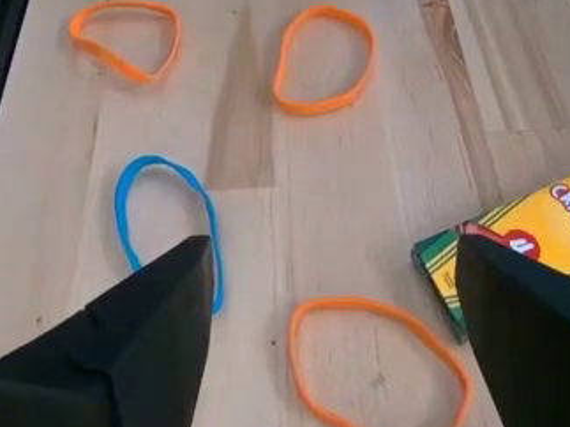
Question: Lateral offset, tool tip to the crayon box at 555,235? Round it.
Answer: 3 inches to the right

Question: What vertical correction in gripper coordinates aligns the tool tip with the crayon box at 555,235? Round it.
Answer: 2 inches down

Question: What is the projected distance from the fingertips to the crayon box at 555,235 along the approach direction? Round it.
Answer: around 4 inches

